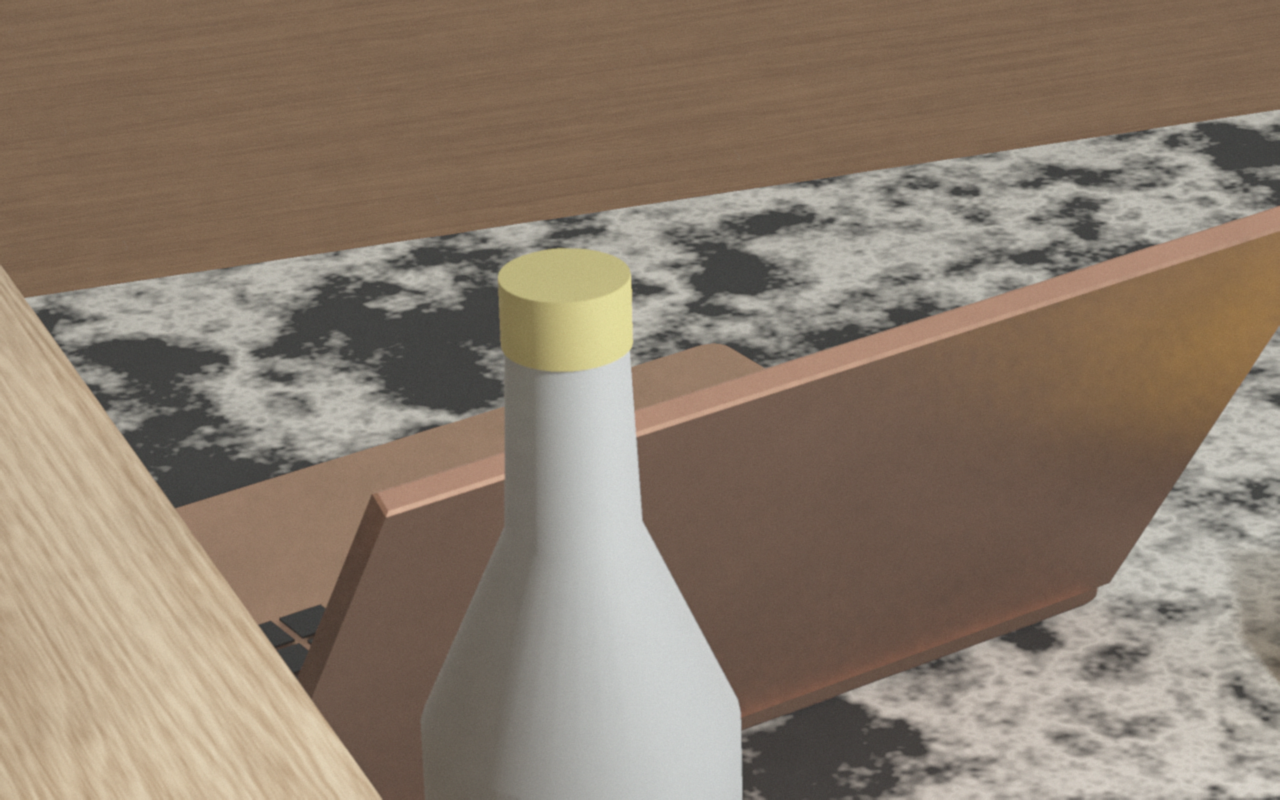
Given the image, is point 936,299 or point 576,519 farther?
point 936,299

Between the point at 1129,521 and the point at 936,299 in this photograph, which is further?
the point at 936,299

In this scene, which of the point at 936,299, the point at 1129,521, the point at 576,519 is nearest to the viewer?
the point at 576,519

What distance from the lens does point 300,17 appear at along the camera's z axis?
408.5 centimetres

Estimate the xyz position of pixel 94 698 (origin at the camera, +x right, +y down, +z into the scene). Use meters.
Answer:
(-0.108, 0.059, 0.850)

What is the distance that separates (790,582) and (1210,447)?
30.1 centimetres

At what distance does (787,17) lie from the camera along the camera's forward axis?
4052mm

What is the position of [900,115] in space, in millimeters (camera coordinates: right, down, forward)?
(233, -255, 3823)

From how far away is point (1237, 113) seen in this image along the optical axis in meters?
3.807

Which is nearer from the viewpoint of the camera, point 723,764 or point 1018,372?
point 723,764

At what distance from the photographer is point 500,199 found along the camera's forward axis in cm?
367.4

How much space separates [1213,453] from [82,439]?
675 mm

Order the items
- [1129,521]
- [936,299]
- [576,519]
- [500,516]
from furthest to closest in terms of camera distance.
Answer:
1. [936,299]
2. [1129,521]
3. [500,516]
4. [576,519]

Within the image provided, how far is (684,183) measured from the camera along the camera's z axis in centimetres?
369.6

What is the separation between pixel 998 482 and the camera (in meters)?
1.316

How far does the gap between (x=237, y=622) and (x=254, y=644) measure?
1.0 cm

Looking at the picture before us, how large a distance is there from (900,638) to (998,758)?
0.181ft

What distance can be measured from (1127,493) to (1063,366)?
4.94 inches

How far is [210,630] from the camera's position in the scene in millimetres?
874

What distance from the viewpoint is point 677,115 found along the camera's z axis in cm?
383.7

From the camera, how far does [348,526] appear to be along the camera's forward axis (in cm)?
148.3

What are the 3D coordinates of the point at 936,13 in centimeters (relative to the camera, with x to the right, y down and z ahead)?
(28.1, -36.7, 405.1)

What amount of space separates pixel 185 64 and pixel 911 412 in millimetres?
2809
